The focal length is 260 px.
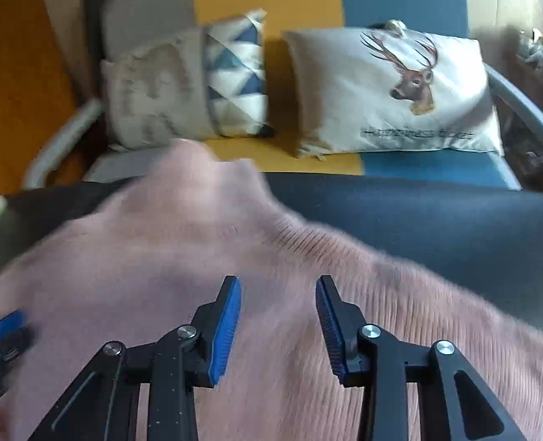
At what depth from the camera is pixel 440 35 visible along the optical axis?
0.39 metres

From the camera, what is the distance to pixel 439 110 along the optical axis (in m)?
0.40

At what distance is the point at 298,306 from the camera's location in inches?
5.41

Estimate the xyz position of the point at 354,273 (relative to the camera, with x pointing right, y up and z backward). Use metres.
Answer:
(0.049, -0.031, -0.142)

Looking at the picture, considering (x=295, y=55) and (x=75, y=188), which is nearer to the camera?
(x=75, y=188)

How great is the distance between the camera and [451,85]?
0.38 m

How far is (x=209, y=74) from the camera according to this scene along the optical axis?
504 mm

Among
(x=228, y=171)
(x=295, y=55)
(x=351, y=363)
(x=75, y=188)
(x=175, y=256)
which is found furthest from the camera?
(x=295, y=55)

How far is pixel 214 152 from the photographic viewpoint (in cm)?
58.9

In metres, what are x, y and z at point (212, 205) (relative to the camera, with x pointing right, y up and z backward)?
(-0.044, 0.011, -0.183)

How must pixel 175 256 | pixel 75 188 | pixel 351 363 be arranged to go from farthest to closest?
1. pixel 75 188
2. pixel 175 256
3. pixel 351 363

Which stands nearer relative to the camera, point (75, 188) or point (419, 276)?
point (419, 276)

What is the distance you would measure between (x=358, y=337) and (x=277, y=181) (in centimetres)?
17.0

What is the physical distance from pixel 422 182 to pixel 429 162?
1.106 ft

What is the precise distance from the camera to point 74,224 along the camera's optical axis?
198 mm

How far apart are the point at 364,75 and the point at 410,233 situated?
39.4 cm

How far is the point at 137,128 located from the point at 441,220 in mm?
718

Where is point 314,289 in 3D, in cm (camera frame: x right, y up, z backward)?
(2.4, -4.0, -14.1)

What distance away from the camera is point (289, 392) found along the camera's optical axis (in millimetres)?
105

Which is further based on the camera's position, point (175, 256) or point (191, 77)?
point (191, 77)

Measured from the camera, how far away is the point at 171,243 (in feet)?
0.57

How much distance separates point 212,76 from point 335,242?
52.5cm
